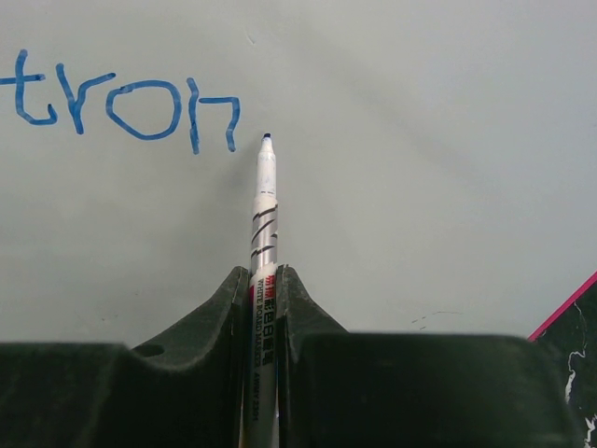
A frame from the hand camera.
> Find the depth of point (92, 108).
about 16.5 centimetres
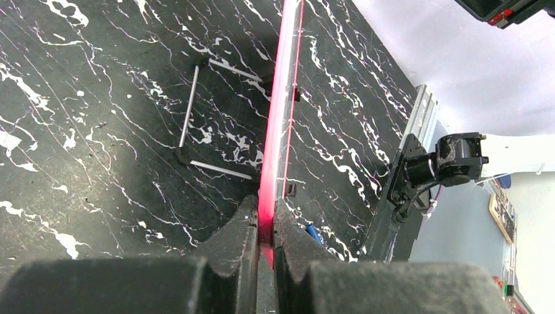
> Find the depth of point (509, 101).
about 75.2 centimetres
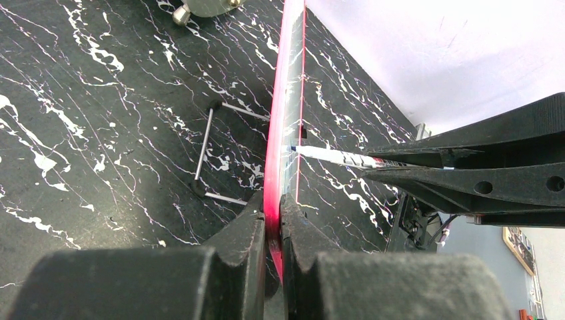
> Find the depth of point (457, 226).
about 70.9 centimetres
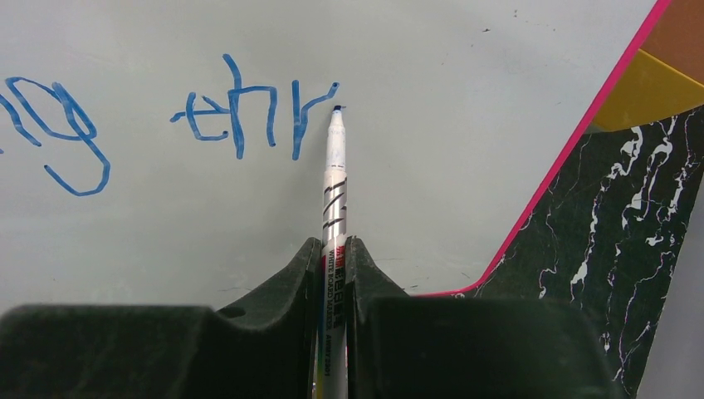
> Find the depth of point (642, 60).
about 21.3 centimetres
